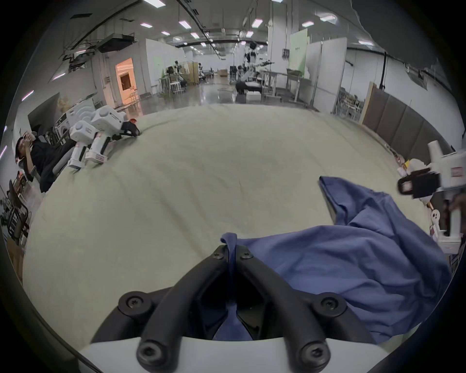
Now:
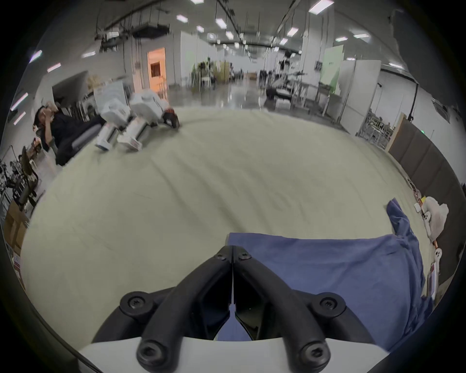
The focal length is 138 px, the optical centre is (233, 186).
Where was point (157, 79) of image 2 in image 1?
[128, 90]
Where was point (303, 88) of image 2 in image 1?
[272, 77]
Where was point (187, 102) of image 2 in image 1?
[160, 109]
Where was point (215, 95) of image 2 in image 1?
[187, 98]
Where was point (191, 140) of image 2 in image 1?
[146, 145]
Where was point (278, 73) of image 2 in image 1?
[246, 66]
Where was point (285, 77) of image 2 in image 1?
[252, 69]
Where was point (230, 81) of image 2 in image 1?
[200, 81]
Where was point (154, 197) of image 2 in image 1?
[112, 201]
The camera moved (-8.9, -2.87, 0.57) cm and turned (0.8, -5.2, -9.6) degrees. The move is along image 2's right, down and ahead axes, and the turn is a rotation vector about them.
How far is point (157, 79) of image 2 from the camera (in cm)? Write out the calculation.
Match in image 1: (128, 90)
Lens distortion: too large to triangulate
Depth by eye ≈ 441.4 cm
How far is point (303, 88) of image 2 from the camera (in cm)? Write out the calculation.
Match in image 1: (272, 77)
Lens distortion: too large to triangulate
Depth by eye ≈ 278.9 cm
